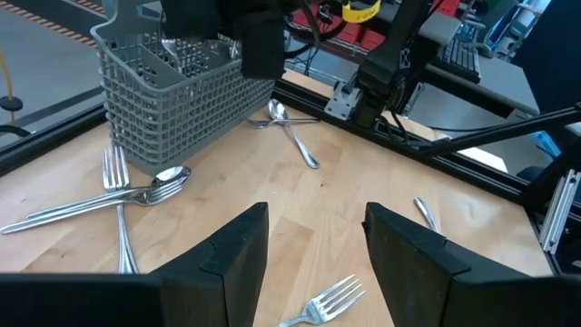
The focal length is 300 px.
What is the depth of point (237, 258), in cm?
6.7
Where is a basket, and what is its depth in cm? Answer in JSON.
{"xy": [174, 107], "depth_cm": 34.4}
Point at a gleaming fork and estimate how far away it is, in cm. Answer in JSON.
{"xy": [321, 310], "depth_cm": 30.9}
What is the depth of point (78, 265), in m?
0.283
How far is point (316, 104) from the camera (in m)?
0.636
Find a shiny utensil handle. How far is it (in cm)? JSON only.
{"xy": [311, 162], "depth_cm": 50.6}
